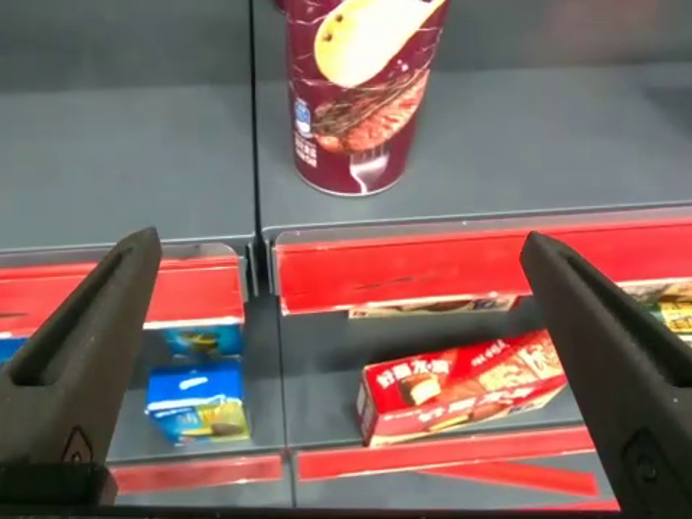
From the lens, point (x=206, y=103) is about 12 inches away.
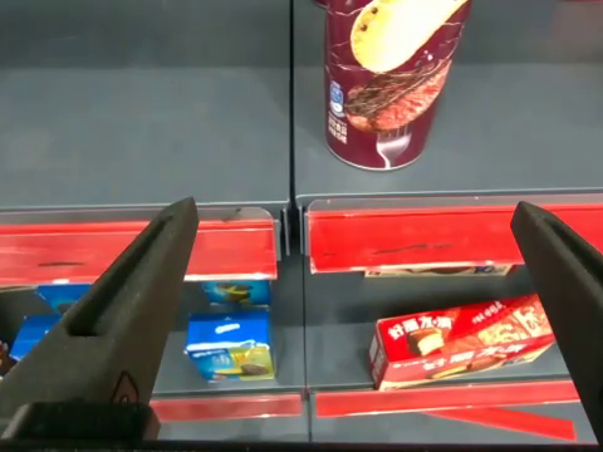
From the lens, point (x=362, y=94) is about 8 inches away.
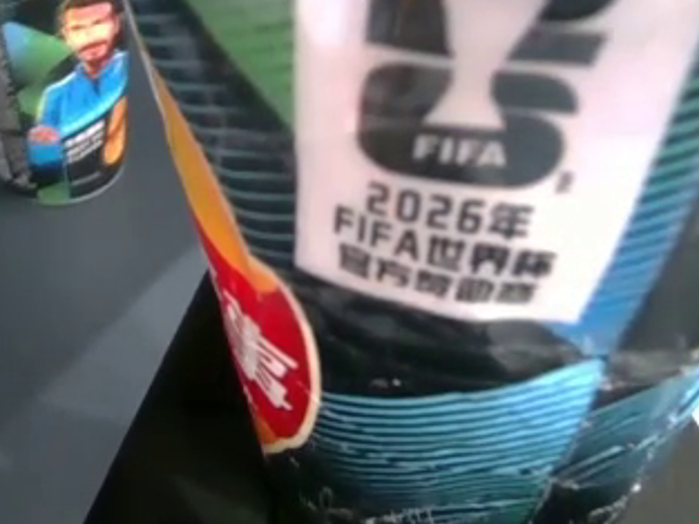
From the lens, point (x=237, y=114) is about 2 inches away.
